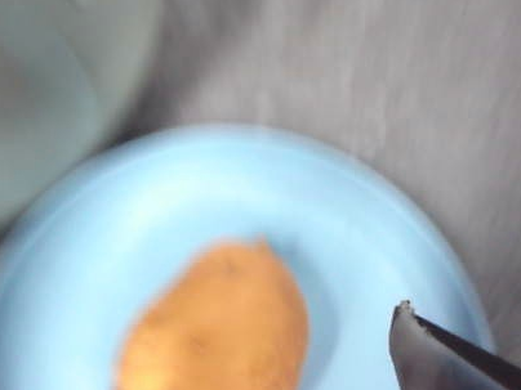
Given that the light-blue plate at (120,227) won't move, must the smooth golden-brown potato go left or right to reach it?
Left.

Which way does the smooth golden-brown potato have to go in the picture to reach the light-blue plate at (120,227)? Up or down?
Up.

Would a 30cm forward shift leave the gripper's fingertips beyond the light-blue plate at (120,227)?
Yes.

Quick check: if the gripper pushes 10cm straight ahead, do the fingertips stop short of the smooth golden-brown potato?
No.

